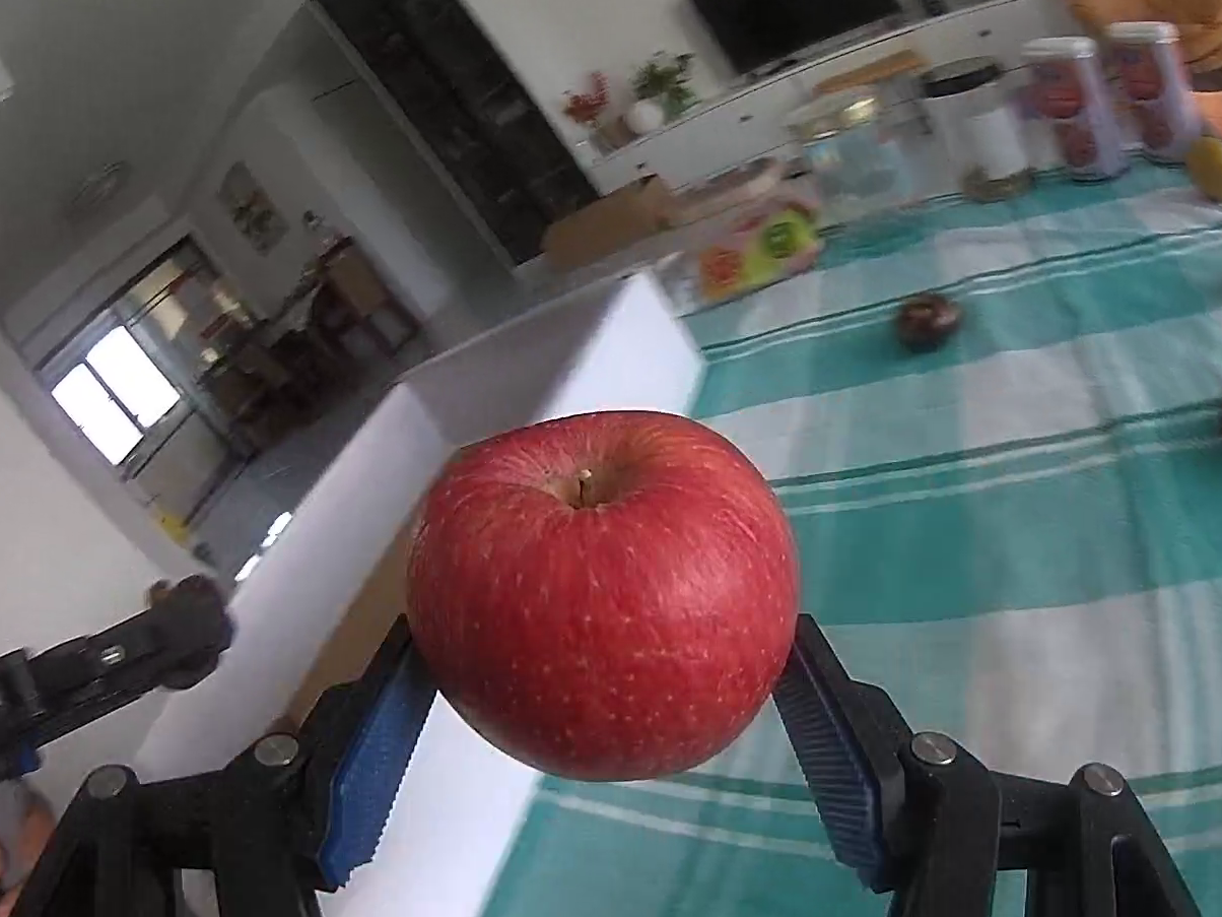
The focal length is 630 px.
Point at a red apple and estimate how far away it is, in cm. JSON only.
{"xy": [605, 578], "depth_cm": 8.4}
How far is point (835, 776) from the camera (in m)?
0.078
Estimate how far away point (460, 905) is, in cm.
23.2
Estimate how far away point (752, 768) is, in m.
0.230
